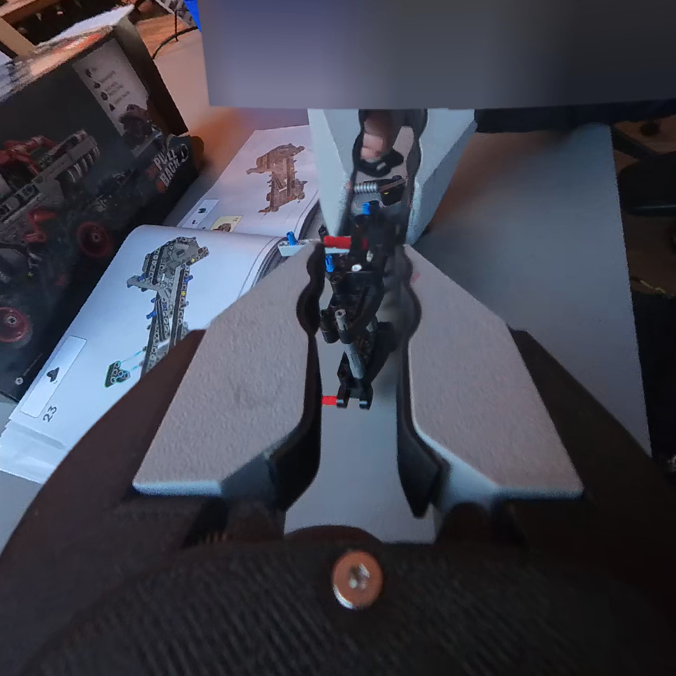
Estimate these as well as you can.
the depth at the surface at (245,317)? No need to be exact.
10 centimeters
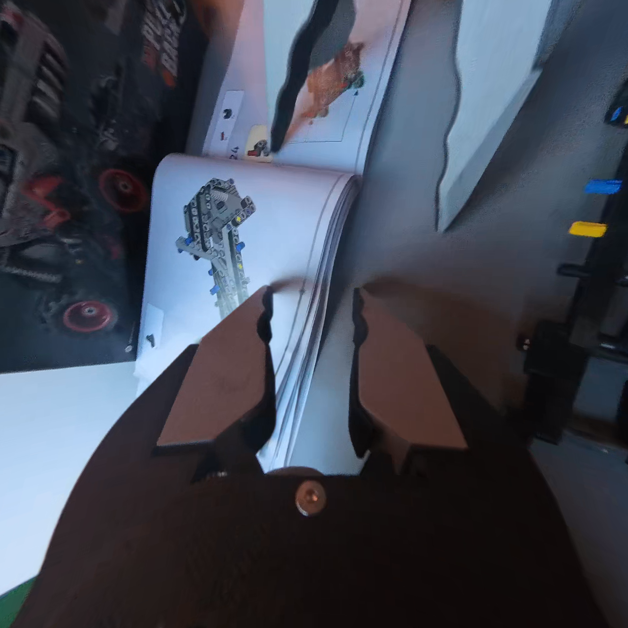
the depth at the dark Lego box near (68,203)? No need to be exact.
15 centimeters
